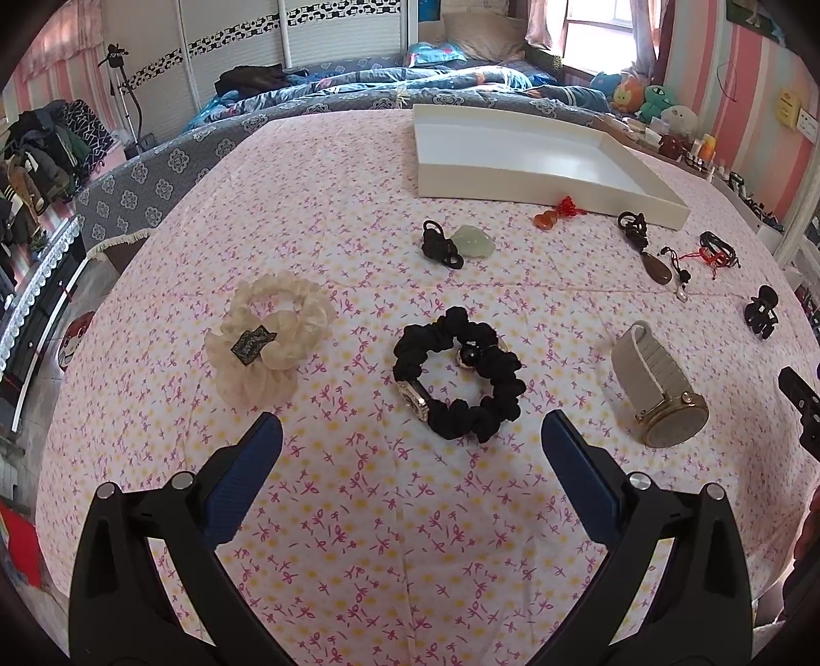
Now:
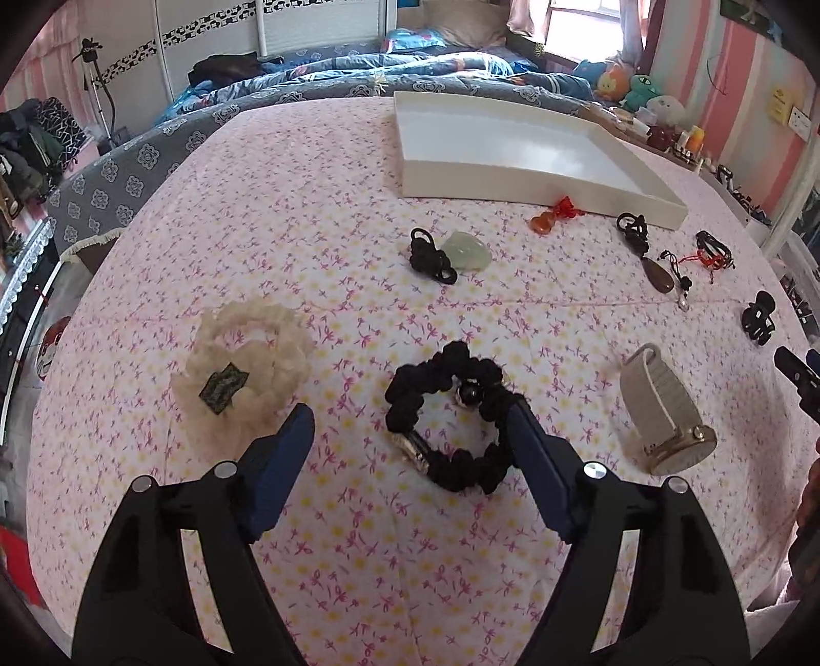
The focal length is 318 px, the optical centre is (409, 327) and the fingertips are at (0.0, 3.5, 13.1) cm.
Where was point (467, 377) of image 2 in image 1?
[467, 340]
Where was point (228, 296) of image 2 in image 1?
[261, 274]
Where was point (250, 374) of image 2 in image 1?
[278, 334]
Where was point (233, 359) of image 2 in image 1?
[263, 323]
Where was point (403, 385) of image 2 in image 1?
[409, 342]
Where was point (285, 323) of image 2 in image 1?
[311, 293]
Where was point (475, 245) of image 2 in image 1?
[482, 237]
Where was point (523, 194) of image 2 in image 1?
[529, 196]
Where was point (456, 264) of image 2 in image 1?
[462, 251]
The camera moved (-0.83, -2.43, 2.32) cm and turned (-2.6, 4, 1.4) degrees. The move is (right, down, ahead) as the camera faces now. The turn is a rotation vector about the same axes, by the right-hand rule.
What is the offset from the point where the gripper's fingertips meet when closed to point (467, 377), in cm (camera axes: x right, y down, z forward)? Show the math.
In image 1: (467, 340)
Lens distortion: small
Corrected for the turn = (467, 340) rotated by (2.6, -4, -1.4) degrees = (444, 324)
Disparity in y = 324 - 377 = -53 px
Pixels from centre = 324 - 327 = -3 px
Depth = (focal length * move down - pixels from centre * move ahead) / disparity = (318 * (-2.43) - (-3) * 2.32) / (-53) = (-772.74 - (-6.96)) / (-53) = -765.78 / (-53) = 14.4 cm
Right of the camera = (x - centre x) * depth / focal length = (467 - 409) * 14.4 / 318 = 2.6 cm
Down from the camera = (y - centre y) * depth / focal length = (377 - 327) * 14.4 / 318 = 2.3 cm
Offset = (right, down, depth) - fingertips = (2.6, 2.3, 14.4) - (0.0, 3.5, 13.1) = (2.6, -1.2, 1.3) cm
Between the fingers? no
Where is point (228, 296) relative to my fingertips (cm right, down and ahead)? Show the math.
In image 1: (261, 274)
Lens distortion: noticeable, but triangulation still works here
Corrected for the turn = (261, 274) rotated by (2.6, -4, -1.4) degrees = (230, 261)
Disparity in y = 261 - 296 = -35 px
Pixels from centre = 261 - 327 = -66 px
Depth = (focal length * move down - pixels from centre * move ahead) / disparity = (318 * (-2.43) - (-66) * 2.32) / (-35) = (-772.74 - (-153.12)) / (-35) = -619.62 / (-35) = 17.7 cm
Right of the camera ≈ -11.4 cm
Down from the camera ≈ -2.0 cm
Offset = (right, down, depth) - fingertips = (-11.4, -2.0, 17.7) - (0.0, 3.5, 13.1) = (-11.4, -5.5, 4.6) cm
Between the fingers? no
